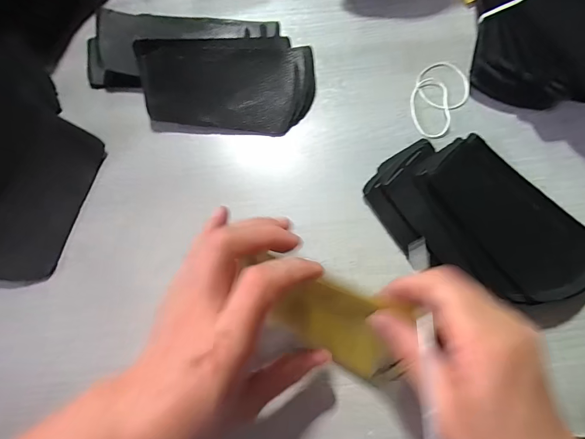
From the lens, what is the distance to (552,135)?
0.321 meters

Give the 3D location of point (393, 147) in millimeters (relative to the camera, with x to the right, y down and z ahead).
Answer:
(93, -67, 319)

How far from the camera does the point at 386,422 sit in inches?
9.87

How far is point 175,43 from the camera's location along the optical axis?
31.3cm

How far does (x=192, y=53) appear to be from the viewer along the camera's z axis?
314mm

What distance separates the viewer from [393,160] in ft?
1.020

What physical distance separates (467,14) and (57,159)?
1.378ft

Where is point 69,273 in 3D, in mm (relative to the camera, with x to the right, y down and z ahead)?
(-187, 45, 293)

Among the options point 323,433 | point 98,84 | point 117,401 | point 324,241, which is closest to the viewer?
point 117,401

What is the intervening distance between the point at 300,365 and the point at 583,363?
211 mm

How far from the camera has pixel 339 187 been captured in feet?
1.016

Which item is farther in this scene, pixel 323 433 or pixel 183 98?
pixel 183 98

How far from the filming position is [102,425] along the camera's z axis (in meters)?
0.197

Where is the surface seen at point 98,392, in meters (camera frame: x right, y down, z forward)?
(-0.116, 0.104, 0.212)

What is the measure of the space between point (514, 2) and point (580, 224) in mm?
198

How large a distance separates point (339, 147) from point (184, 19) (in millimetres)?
199

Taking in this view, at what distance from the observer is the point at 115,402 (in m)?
0.205

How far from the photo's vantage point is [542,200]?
11.73 inches

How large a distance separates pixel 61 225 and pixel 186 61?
7.05 inches

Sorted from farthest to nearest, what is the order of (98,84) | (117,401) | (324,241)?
(98,84) → (324,241) → (117,401)

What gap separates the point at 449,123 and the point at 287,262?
231 mm

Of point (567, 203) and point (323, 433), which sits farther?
point (567, 203)

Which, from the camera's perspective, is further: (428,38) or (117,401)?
(428,38)
